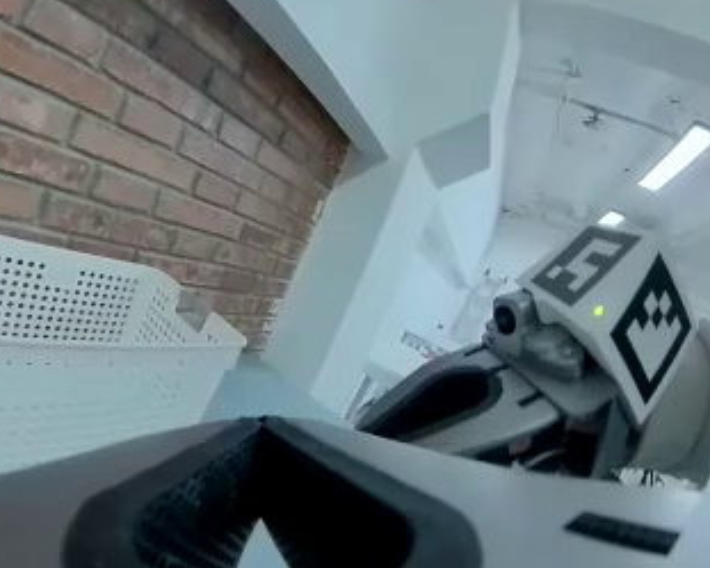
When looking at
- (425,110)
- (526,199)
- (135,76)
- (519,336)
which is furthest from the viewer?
(526,199)

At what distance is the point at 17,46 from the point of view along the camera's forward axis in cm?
21.6

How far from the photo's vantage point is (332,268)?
0.976 m

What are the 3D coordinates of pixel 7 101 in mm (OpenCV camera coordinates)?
(-392, -215, 236)

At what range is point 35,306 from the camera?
1.155 feet

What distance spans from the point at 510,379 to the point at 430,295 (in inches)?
134.33

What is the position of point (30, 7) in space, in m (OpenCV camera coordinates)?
(-0.352, -0.326, 0.208)

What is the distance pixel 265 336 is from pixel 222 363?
24.78 inches

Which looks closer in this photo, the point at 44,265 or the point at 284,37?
the point at 44,265

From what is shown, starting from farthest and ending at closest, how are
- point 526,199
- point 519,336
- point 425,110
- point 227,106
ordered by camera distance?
point 526,199 → point 425,110 → point 227,106 → point 519,336

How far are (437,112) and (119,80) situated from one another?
78.2 cm

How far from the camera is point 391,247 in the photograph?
3.453 feet

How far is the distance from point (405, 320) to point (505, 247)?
4.372 meters

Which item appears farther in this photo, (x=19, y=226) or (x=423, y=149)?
(x=423, y=149)

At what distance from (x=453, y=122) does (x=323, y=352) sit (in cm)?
71.0

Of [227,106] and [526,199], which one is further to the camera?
[526,199]

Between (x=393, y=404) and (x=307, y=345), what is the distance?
0.772 m

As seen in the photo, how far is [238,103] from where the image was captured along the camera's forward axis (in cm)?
56.7

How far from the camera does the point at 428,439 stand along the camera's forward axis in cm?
17.9

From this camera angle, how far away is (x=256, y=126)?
0.633 metres

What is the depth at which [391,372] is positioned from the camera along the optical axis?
58.95 inches

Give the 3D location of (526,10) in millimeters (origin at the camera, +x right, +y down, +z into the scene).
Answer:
(647, -901, 982)

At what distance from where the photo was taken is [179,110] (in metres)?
0.463
